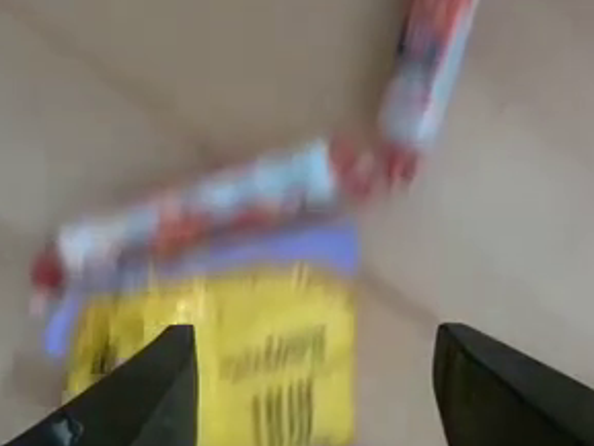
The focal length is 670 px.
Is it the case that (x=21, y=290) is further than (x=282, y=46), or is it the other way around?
(x=21, y=290)

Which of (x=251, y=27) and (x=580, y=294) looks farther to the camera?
(x=580, y=294)

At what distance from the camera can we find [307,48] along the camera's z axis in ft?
0.46

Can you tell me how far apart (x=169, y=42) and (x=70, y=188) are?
0.134 ft

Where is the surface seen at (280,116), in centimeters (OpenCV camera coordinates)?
(-0.4, -2.3, 14.5)

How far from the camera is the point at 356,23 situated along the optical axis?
0.14 meters

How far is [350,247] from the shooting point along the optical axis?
149 millimetres

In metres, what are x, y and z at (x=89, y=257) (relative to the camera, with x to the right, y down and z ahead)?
(-0.046, 0.008, 0.147)

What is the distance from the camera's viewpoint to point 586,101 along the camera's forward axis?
14.5 centimetres

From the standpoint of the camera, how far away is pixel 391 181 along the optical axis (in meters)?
0.15

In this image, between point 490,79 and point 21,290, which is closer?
point 490,79

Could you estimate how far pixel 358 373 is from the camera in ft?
0.57

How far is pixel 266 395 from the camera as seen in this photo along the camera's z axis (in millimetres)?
157

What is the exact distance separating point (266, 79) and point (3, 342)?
0.10m

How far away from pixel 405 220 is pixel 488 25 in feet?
0.15

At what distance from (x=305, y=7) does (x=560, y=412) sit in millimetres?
92

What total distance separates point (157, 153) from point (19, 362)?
71 mm

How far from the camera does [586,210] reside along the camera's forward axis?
0.510 feet

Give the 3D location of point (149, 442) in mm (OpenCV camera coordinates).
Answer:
(-16, 24, 71)

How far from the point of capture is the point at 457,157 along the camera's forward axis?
14.9cm

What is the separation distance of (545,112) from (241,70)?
0.07m
